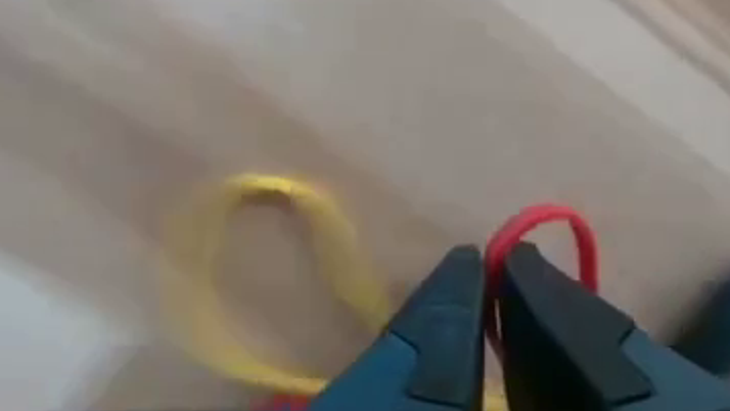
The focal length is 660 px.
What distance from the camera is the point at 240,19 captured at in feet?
0.36

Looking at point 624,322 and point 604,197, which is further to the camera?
point 604,197

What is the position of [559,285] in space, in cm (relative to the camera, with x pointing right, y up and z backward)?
(2.5, -1.0, -8.5)

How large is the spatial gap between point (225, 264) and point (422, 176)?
3.8 centimetres

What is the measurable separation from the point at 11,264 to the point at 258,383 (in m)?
0.05

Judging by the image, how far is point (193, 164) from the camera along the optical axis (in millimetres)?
118

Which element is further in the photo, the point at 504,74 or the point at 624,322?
the point at 504,74

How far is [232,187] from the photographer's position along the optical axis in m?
0.12

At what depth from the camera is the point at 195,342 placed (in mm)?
126

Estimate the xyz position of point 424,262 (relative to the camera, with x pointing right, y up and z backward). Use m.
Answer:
(0.011, -0.010, -0.121)

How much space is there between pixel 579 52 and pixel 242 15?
0.190ft

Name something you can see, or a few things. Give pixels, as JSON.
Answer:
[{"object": "reddish-orange band", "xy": [544, 227]}, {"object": "yellow band", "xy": [260, 281]}]

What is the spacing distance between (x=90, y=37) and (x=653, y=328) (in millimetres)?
113

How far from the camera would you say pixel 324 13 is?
110 millimetres

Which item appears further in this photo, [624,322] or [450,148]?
[450,148]

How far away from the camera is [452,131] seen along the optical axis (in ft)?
0.38

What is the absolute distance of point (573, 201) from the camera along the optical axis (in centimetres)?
11.7

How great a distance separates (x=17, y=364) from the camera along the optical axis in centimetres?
12.8
